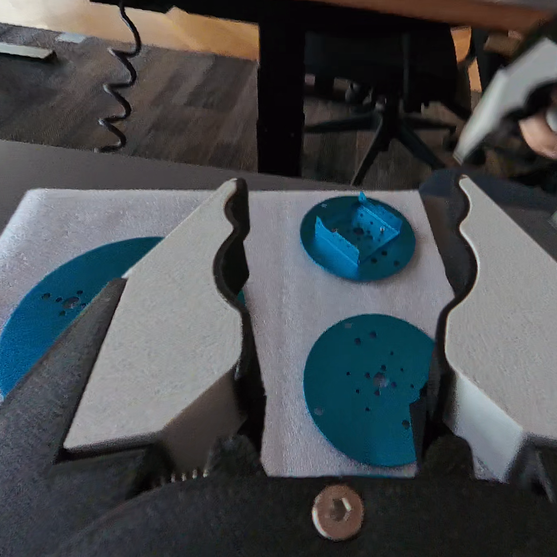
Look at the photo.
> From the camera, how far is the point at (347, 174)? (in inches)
56.2 in, roughly.
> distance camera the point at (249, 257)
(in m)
0.280 m, roughly.
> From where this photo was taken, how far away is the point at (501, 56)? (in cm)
About 85.9 cm.
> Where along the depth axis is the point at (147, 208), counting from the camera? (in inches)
The point at (147, 208) sits about 12.1 in away.
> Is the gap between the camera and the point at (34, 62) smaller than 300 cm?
Yep.
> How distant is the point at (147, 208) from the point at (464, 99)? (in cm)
About 108.2 cm, straight-line.
